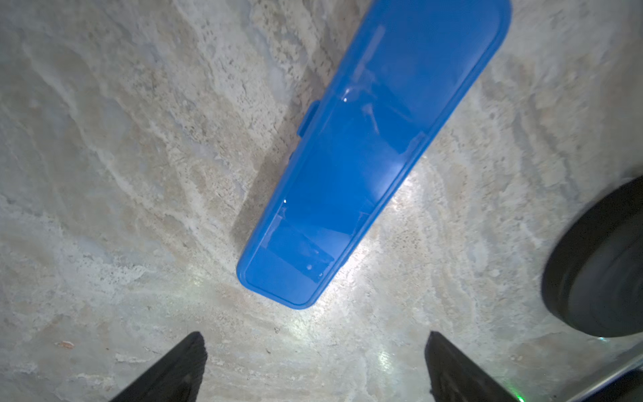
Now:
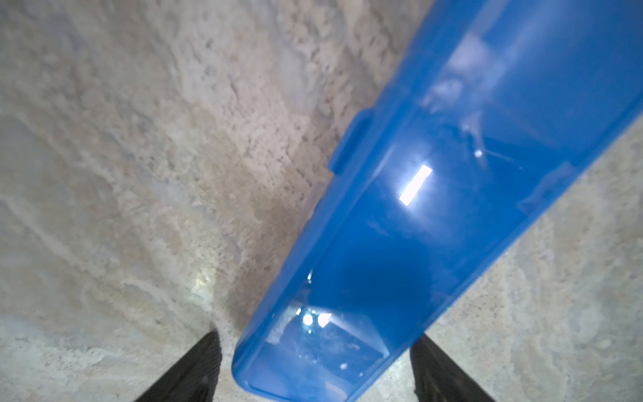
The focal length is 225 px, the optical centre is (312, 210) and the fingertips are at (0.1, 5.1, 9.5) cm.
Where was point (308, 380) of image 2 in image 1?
[286, 278]
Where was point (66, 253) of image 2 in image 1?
[129, 190]
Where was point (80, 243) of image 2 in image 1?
[140, 183]
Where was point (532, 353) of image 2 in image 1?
[446, 279]
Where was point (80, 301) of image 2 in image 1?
[133, 226]
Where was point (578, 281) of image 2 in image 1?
[467, 222]
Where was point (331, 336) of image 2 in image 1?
[301, 243]
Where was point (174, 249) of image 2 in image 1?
[201, 189]
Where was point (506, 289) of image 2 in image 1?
[420, 226]
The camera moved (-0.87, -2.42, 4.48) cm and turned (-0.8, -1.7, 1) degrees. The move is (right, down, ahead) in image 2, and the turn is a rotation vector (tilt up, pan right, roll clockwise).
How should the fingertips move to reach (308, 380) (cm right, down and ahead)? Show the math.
Same point in image 1: (286, 278)
Lens distortion: small
With the camera's turn undone = (286, 278) rotated by (0.8, 1.7, -1) degrees = (294, 275)
Shift in y = 275 − 380 = -105 px
Pixels from centre = 275 − 210 = 65 px
Depth = (focal length × move down − pixels from centre × move ahead) ÷ shift = (225 × (-2.42) − 65 × 4.48) ÷ (-105) = (-544.5 − 291.2) ÷ (-105) = -835.7 ÷ (-105) = 8.0 cm
Right of the camera ≈ -0.1 cm
Down from the camera ≈ 5.6 cm
Offset = (right, down, depth) − fingertips = (-0.1, 5.6, 8.0) − (0.1, 5.1, 9.5) = (-0.2, 0.5, -1.5) cm
Between the fingers? yes
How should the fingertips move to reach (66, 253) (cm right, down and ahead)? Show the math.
Same point in image 1: (129, 190)
Lens distortion: small
With the camera's turn undone = (129, 190) rotated by (0.8, 1.7, -1) degrees = (139, 190)
Shift in x = 139 − 66 = 73 px
Pixels from centre = 139 − 312 = -173 px
Depth = (focal length × move right − pixels from centre × move ahead) ÷ shift = (225 × (-0.87) − (-173) × 4.48) ÷ 73 = (-195.75 − (-775.04)) ÷ 73 = 579.29 ÷ 73 = 7.9 cm
Right of the camera = (x − centre x) × depth ÷ focal length = (66 − 312) × 7.9 ÷ 225 = -8.6 cm
Down from the camera = (y − centre y) × depth ÷ focal length = (253 − 210) × 7.9 ÷ 225 = 1.5 cm
Offset = (right, down, depth) − fingertips = (-8.6, 1.5, 7.9) − (0.1, 5.1, 9.5) = (-8.7, -3.6, -1.6) cm
Between the fingers? no
